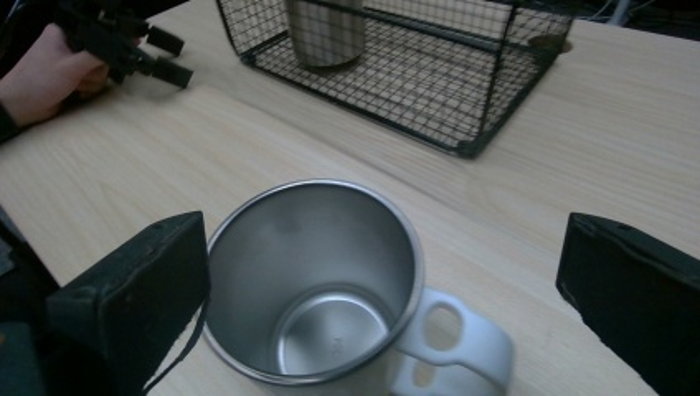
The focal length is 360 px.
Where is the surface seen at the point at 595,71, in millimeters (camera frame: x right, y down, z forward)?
(264, -135, 382)

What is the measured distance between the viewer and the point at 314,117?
36.4 centimetres

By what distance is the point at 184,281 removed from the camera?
2.91 inches

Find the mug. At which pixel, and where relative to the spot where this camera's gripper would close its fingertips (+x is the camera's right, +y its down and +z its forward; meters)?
(316, 273), offset (-0.029, 0.040, 0.109)

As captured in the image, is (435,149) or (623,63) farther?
(623,63)

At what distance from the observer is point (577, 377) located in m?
0.196

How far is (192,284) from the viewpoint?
0.253 feet

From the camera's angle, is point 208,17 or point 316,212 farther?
point 208,17

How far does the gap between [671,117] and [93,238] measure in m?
0.509

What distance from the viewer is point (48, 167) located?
346 mm

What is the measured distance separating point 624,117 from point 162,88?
49.1 cm

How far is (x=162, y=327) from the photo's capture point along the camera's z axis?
0.067m

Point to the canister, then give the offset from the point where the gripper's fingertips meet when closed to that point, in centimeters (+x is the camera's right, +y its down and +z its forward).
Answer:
(326,27), offset (-3.3, -18.3, 25.8)

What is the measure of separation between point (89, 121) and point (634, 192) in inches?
20.68

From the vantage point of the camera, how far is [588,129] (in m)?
0.322

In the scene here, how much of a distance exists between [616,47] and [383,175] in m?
0.339

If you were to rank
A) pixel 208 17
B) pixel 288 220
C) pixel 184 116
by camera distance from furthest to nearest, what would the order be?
pixel 208 17, pixel 184 116, pixel 288 220

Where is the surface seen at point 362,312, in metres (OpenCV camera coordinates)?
(0.008, 0.073, 0.227)

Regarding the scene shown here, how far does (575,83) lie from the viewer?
14.57 inches
